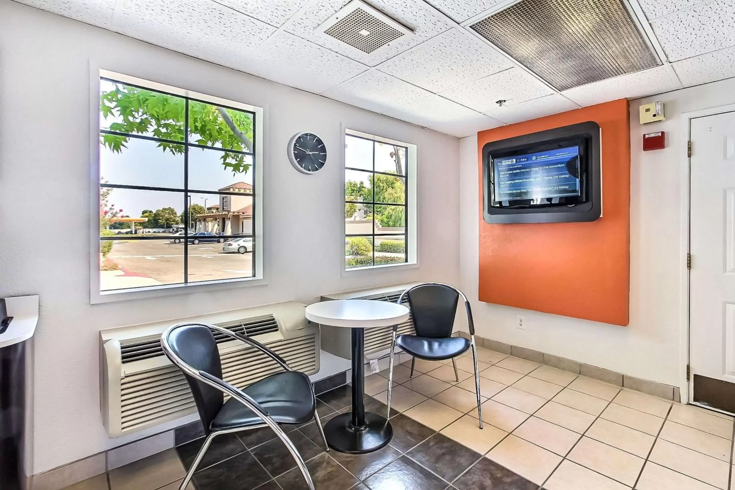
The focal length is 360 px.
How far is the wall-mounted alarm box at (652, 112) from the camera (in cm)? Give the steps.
Edge pixels: (639, 112), (664, 112)
Actual size ≈ 21.0 cm
Apparent size = 664 - 639 = 25 px
Depth = focal length · actual size / apparent size = 360 · 21.0 / 25 = 302.4 cm
